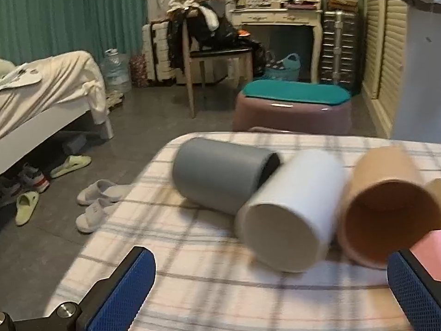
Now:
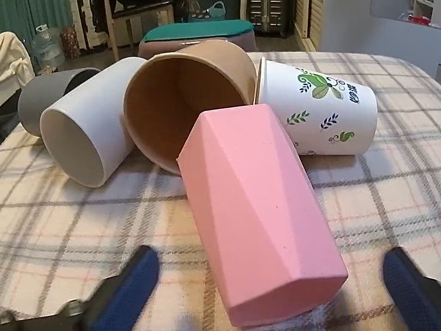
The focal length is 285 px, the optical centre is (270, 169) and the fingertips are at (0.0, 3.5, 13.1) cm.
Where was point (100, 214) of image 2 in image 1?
[306, 299]
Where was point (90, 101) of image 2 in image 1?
[309, 200]
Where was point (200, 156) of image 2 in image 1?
[440, 267]
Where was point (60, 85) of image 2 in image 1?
[236, 162]
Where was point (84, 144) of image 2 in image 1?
[307, 241]
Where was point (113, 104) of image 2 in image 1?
[323, 203]
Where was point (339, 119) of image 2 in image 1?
out of view
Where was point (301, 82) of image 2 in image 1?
out of view
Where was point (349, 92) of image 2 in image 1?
out of view
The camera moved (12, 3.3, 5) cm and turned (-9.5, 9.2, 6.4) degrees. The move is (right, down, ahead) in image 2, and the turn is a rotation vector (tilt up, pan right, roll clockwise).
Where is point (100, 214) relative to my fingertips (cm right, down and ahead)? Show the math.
Same point in image 1: (306, 299)
Lens distortion: too large to triangulate
Estimated depth ~ 16.9 cm
Right of the camera ~ -11.7 cm
Down from the camera ~ 3.1 cm
From the fingertips = (right, down, depth) - fingertips = (-11.7, 3.1, 16.9) - (0.0, 3.5, 13.1) = (-11.7, -0.4, 3.8) cm
Is that point where the fingertips would close? no
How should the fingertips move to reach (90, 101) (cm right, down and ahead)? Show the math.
Same point in image 1: (309, 200)
Lens distortion: too large to triangulate
Estimated depth ~ 16.1 cm
Right of the camera ~ -12.1 cm
Down from the camera ~ -4.6 cm
From the fingertips = (right, down, depth) - fingertips = (-12.1, -4.6, 16.1) - (0.0, 3.5, 13.1) = (-12.1, -8.1, 3.0) cm
Is that point where the fingertips would close? no
